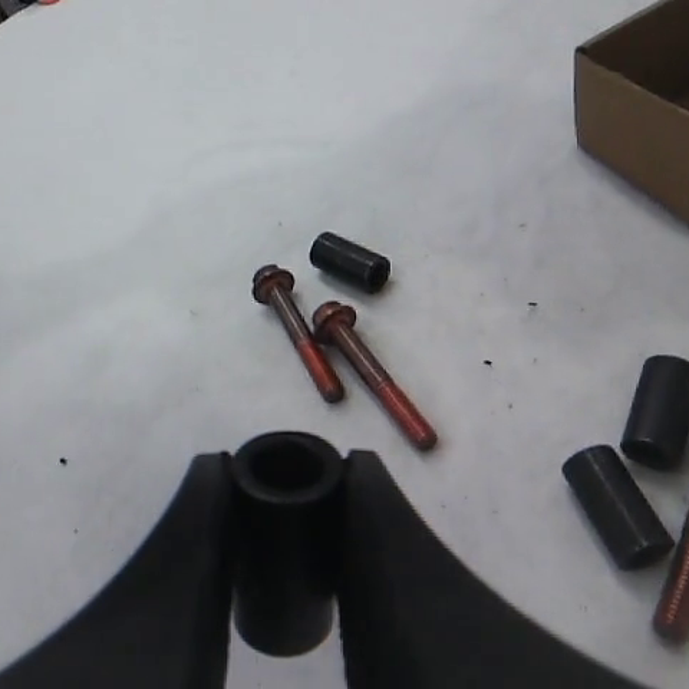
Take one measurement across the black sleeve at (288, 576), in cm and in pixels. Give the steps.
Physical size ≈ 3.8 cm
Endpoints: (288, 432), (288, 656)
Apparent size = 656 - 432 = 224 px
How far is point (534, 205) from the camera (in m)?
0.31
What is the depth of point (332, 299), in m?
0.32
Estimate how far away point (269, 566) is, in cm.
10.7
